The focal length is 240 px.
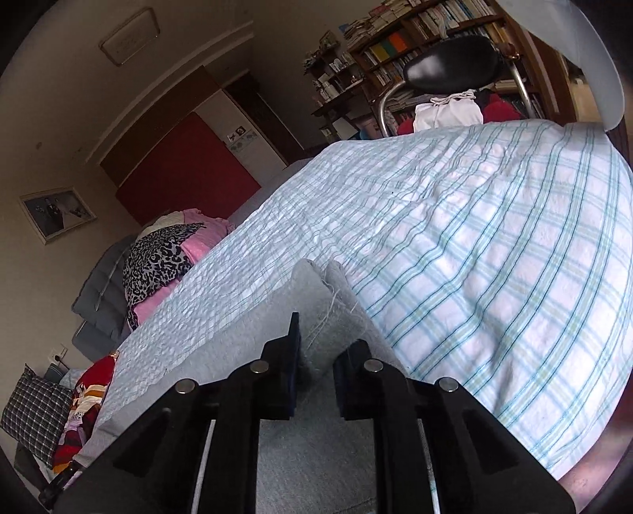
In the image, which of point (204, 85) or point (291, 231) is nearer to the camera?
point (291, 231)

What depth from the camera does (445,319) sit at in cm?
15.2

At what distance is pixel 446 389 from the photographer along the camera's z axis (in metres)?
0.062

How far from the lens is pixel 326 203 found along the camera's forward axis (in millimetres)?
492

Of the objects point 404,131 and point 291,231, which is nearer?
point 291,231

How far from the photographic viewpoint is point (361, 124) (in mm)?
2908

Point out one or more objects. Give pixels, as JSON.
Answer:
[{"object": "pants", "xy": [317, 308]}]

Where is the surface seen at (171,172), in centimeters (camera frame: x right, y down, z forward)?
(-213.1, -129.5, 304.2)

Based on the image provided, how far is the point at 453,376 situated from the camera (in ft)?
0.404

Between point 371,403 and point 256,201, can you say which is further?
point 256,201

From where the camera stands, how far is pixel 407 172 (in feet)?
1.159

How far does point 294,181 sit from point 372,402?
2.495 feet

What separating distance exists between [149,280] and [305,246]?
43.34 inches

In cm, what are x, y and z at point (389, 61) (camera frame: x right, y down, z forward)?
(69.8, -181.5, 161.3)

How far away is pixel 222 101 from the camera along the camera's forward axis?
3181 mm

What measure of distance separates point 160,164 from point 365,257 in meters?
3.868

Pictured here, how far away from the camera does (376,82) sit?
1.945 metres

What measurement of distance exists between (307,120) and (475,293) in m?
4.766
